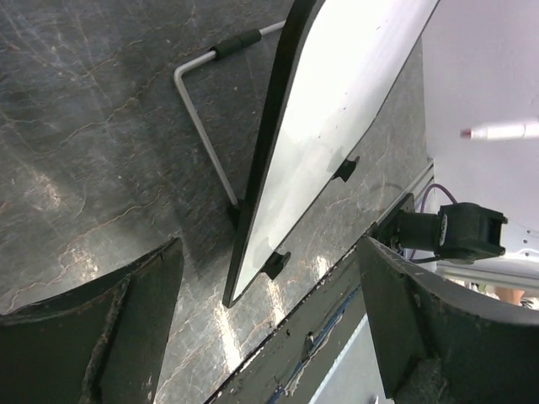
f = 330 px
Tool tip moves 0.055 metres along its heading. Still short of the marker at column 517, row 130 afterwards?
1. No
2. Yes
2
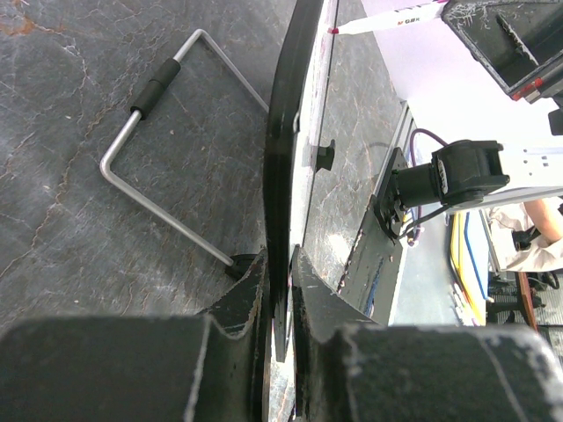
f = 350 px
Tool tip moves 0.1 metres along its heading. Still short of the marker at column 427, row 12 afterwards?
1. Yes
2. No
1
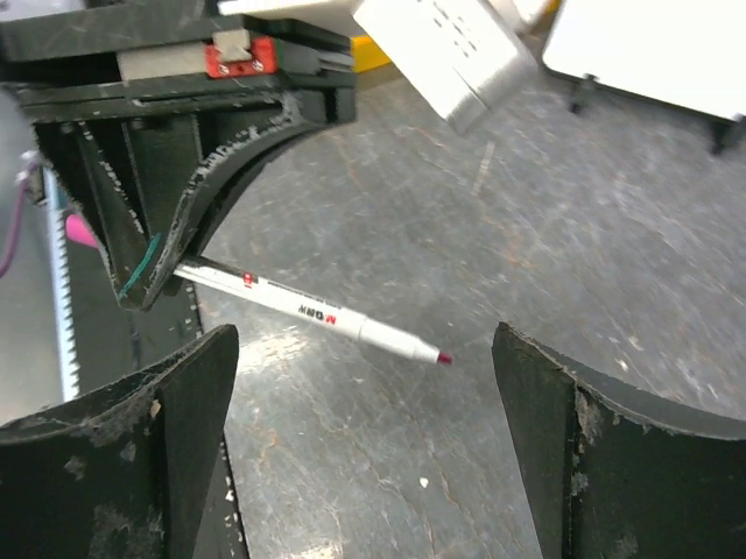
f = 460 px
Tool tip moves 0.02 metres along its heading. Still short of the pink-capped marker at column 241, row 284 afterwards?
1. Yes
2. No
1
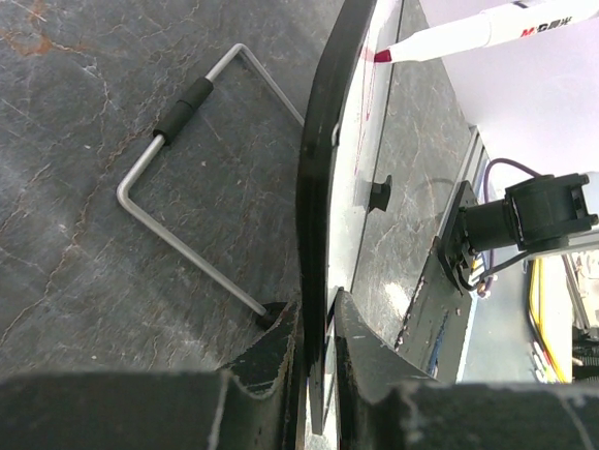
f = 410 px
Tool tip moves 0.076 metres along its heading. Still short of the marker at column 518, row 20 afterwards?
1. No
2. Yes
1
